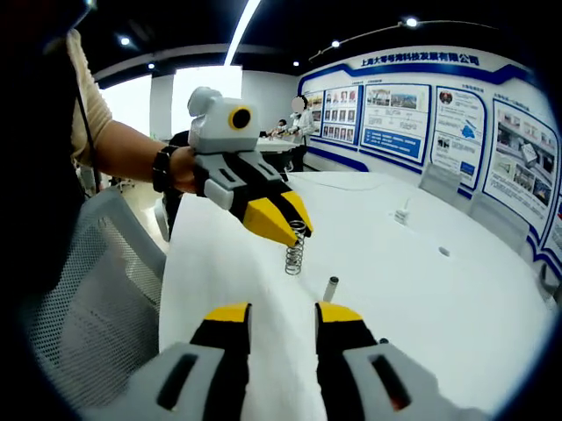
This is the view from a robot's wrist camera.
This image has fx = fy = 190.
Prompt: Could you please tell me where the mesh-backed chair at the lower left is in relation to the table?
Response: The mesh-backed chair is next to the white table.

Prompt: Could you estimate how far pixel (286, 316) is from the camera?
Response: I'd say 0.213 metres.

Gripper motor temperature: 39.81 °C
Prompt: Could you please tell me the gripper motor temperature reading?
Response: 39.81 °C

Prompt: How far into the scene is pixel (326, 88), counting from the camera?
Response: Depth: 3.052 metres.

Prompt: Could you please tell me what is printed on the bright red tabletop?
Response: The tabletop is white, not red.

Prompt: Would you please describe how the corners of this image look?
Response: They are dark, with heavy vignetting.

